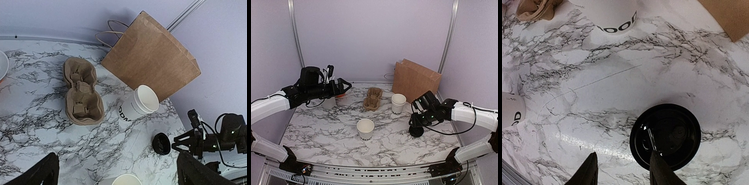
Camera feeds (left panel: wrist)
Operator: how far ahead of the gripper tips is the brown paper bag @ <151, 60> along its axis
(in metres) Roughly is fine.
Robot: 0.43 metres or so.
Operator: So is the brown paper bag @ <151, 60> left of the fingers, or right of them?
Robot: Right, no doubt.
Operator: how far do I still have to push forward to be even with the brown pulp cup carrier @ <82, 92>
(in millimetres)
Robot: 274 millimetres along the approach axis.
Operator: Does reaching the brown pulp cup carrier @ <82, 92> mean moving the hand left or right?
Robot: Easy: left.
